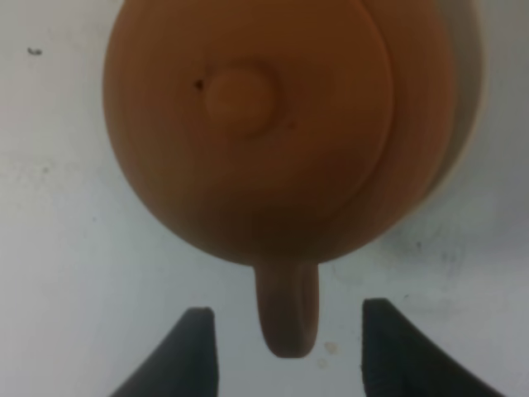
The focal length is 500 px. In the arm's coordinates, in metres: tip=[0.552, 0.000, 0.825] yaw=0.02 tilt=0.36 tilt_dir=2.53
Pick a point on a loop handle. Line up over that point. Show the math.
Loop handle: at (288, 310)
Where the gripper would land: (282, 314)
Gap right in the picture ≈ 0.001 m
Gap up in the picture ≈ 0.000 m
Picture right, in the arm's axes = (cos(yaw), sin(yaw)) = (cos(0.02), sin(0.02)) = (1.000, 0.020)
Picture up, in the arm's axes = (-sin(yaw), cos(yaw)) = (-0.020, 1.000)
Move = gap right × picture right + gap up × picture up = 0.001 × (1.000, 0.020) + 0.000 × (-0.020, 1.000) = (0.001, 0.000) m
Target = tip + move = (0.552, 0.000) + (0.001, 0.000) = (0.553, 0.000) m
Length of the move = √(0.001² + 0.000²) = 0.001 m
Already lined up (within 0.02 m)? 0.001 < 0.02, so yes
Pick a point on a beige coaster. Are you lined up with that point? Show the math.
Beige coaster: at (469, 108)
Where the gripper would land: (282, 314)
Gap right in the picture ≈ 0.045 m
Gap up in the picture ≈ 0.050 m
Picture right, in the arm's axes = (cos(yaw), sin(yaw)) = (cos(0.02), sin(0.02)) = (1.000, 0.020)
Picture up, in the arm's axes = (-sin(yaw), cos(yaw)) = (-0.020, 1.000)
Move = gap right × picture right + gap up × picture up = 0.045 × (1.000, 0.020) + 0.050 × (-0.020, 1.000) = (0.044, 0.051) m
Target = tip + move = (0.552, 0.000) + (0.044, 0.051) = (0.596, 0.051) m
Length of the move = √(0.044² + 0.051²) = 0.067 m
Lined up (within 0.02 m)? 0.067 ≥ 0.02, so no
